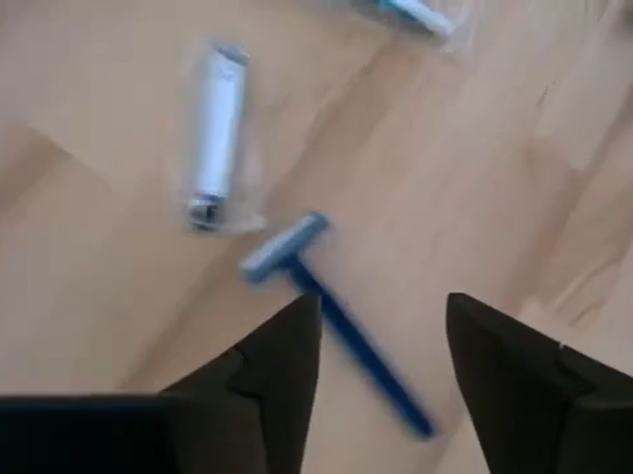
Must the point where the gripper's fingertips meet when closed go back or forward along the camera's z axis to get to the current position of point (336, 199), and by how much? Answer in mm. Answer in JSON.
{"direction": "forward", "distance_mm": 85}

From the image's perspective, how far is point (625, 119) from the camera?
24.5 cm

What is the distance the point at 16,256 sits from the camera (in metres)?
0.160

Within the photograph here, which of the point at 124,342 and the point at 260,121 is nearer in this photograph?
the point at 124,342

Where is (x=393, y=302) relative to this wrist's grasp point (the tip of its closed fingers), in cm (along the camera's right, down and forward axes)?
(1.8, 1.0, 8.8)

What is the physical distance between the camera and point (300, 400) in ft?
0.270

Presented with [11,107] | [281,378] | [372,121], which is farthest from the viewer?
[372,121]

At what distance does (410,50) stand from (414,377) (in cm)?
15.9

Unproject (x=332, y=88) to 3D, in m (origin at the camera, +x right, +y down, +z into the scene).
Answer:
(0.008, -0.068, 0.197)

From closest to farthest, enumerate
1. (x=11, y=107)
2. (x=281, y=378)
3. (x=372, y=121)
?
(x=281, y=378) < (x=11, y=107) < (x=372, y=121)

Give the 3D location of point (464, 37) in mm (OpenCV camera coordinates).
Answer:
(78, -105, 218)

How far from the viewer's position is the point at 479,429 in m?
0.085

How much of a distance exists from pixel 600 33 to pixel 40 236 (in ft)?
1.016

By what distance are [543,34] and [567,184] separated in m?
0.087

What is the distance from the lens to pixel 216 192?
173 mm

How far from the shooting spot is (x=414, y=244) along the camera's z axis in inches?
7.94

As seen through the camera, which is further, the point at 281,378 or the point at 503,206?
the point at 503,206

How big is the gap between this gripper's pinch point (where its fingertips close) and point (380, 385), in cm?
9.6

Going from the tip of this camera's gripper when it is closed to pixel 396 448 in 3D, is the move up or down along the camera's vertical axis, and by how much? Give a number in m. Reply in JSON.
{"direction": "down", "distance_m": 0.076}

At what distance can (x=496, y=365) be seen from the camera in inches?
2.96

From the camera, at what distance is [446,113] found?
21.2 centimetres

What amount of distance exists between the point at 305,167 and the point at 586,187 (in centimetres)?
16.5

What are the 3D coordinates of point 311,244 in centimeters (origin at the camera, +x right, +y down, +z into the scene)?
(-0.2, 0.3, 18.7)

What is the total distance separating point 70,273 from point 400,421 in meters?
0.151

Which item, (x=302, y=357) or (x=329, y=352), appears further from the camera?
(x=329, y=352)

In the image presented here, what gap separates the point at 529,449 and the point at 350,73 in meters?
0.176

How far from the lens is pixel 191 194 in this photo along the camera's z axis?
177 millimetres
